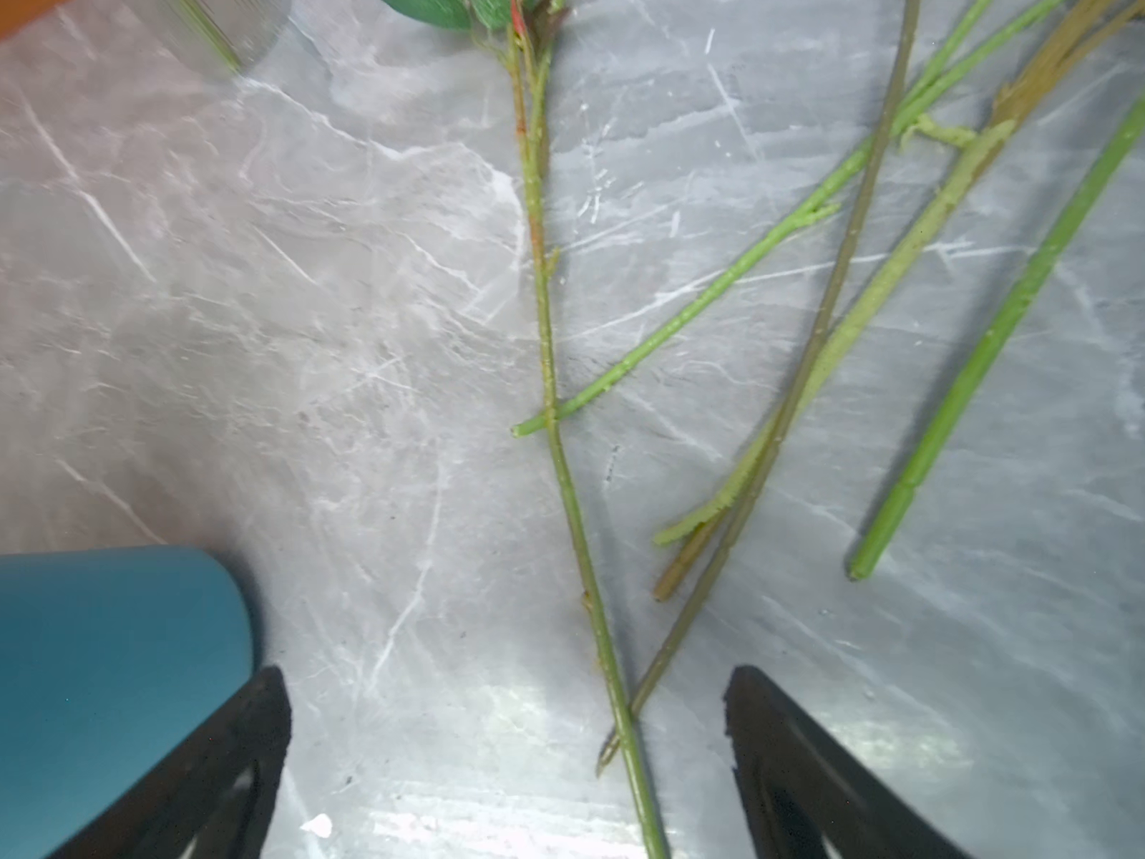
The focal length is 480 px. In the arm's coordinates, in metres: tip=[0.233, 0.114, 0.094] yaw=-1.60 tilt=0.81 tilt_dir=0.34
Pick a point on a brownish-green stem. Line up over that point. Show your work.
Brownish-green stem: pixel (692, 606)
Spot straight below the gripper: (585, 632)
Gap right in the image ≈ 0.037 m
Gap up in the image ≈ 0.009 m
Image right, in the arm's axes = (cos(yaw), sin(yaw)) = (cos(-1.60), sin(-1.60)) = (-0.029, -1.000)
Image up, in the arm's axes = (-sin(yaw), cos(yaw)) = (1.000, -0.029)
Move = gap right × image right + gap up × image up = 0.037 × (-0.029, -1.000) + 0.009 × (1.000, -0.029) = (0.008, -0.037) m
Target = tip + move = (0.233, 0.114) + (0.008, -0.037) = (0.241, 0.077) m
Length of the move = √(0.008² + (-0.037)²) = 0.038 m
Lined up before moving (within 0.02 m)? 0.038 ≥ 0.02, so no
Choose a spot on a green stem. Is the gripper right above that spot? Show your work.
Green stem: pixel (955, 404)
Spot straight below the gripper: (585, 632)
Gap right in the image ≈ 0.116 m
Gap up in the image ≈ 0.064 m
Image right, in the arm's axes = (cos(yaw), sin(yaw)) = (cos(-1.60), sin(-1.60)) = (-0.029, -1.000)
Image up, in the arm's axes = (-sin(yaw), cos(yaw)) = (1.000, -0.029)
Move = gap right × image right + gap up × image up = 0.116 × (-0.029, -1.000) + 0.064 × (1.000, -0.029) = (0.061, -0.118) m
Target = tip + move = (0.233, 0.114) + (0.061, -0.118) = (0.294, -0.004) m
Length of the move = √(0.061² + (-0.118)²) = 0.133 m
Lined up (within 0.02 m)? 0.133 ≥ 0.02, so no
